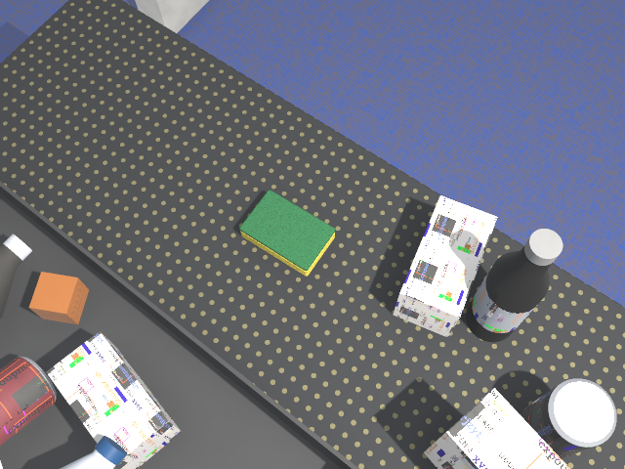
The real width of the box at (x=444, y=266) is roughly 69 millimetres.
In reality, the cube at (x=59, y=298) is 58 millimetres wide.
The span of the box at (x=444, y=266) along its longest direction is 150 millimetres.
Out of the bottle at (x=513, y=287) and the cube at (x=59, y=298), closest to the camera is the bottle.
